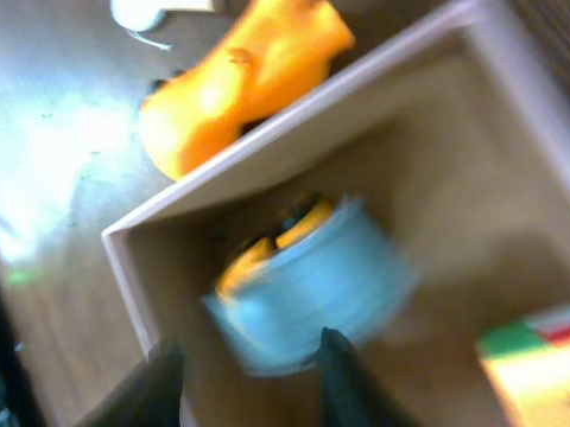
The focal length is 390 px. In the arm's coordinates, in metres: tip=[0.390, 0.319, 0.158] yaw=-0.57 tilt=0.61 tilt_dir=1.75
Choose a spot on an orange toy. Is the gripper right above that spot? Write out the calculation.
Orange toy: pixel (265, 65)
Where the gripper would land: (324, 290)
Gap right in the picture ≈ -0.037 m
Gap up in the picture ≈ 0.115 m
Picture right, in the arm's axes = (cos(yaw), sin(yaw)) = (cos(-0.57), sin(-0.57)) = (0.842, -0.540)
Picture up, in the arm's axes = (-sin(yaw), cos(yaw)) = (0.540, 0.842)
Move = gap right * picture right + gap up * picture up = -0.037 * (0.842, -0.540) + 0.115 * (0.540, 0.842) = (0.031, 0.117) m
New position = tip + move = (0.390, 0.319) + (0.031, 0.117) = (0.421, 0.436) m
Length of the move = sqrt(0.031^2 + 0.117^2) = 0.121 m
Lined up (within 0.02 m)? 0.121 >= 0.02, so no
